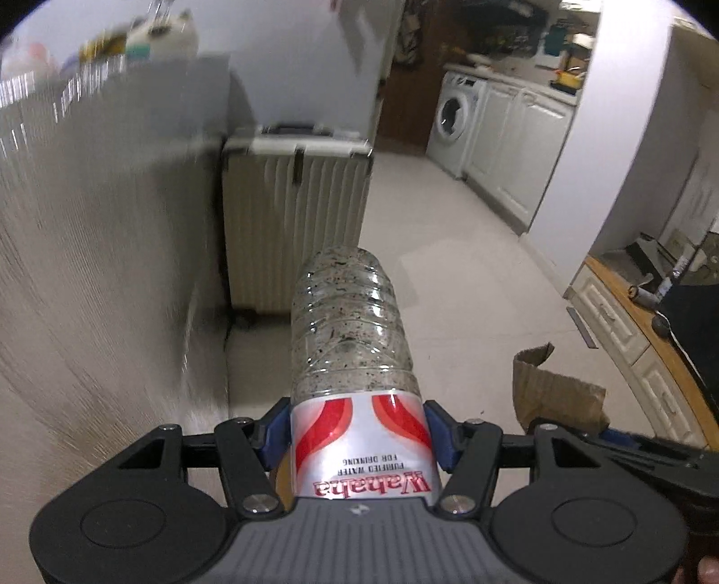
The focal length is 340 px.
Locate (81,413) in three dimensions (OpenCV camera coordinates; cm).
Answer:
(-17.8, 5.4, 15.4)

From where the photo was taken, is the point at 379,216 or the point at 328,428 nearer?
the point at 328,428

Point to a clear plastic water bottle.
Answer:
(351, 332)

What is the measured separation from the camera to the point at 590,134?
3.516ft

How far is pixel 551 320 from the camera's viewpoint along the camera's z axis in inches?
49.47

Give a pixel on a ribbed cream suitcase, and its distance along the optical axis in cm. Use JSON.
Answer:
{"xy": [296, 215], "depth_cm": 74.6}

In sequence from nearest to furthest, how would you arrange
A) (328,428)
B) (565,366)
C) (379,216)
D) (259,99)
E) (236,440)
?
(236,440) → (328,428) → (259,99) → (565,366) → (379,216)

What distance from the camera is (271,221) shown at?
74.5 centimetres

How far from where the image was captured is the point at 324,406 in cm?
11.7

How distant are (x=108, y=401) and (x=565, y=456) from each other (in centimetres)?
27.5

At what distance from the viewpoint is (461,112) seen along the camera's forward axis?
6.656 ft

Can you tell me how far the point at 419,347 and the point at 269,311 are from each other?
18.46 inches

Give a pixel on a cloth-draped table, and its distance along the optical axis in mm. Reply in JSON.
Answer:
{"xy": [90, 224], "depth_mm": 168}

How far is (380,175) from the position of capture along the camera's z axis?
2094 millimetres

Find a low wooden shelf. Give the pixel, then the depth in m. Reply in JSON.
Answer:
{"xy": [641, 320], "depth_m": 0.974}

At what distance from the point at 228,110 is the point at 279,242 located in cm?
37.4

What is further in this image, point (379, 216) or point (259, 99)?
point (379, 216)

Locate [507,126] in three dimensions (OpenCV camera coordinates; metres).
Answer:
(0.920, -1.249, 1.644)

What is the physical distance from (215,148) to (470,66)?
2586 millimetres

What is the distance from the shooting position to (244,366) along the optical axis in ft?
2.862

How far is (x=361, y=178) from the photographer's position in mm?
707
